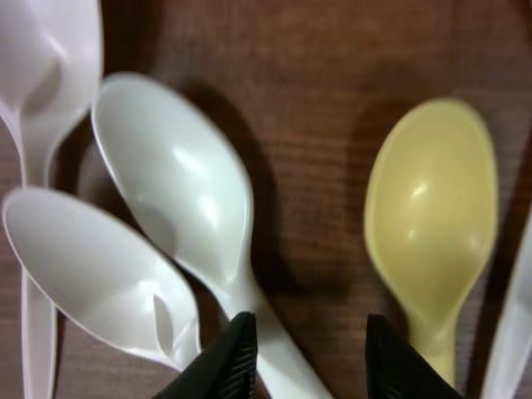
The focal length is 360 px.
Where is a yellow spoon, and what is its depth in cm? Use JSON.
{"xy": [430, 222], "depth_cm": 8.8}
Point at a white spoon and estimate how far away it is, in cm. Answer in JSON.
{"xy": [110, 282], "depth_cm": 9.9}
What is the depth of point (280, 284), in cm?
10.8
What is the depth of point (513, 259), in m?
0.10
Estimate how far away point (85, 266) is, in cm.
9.7
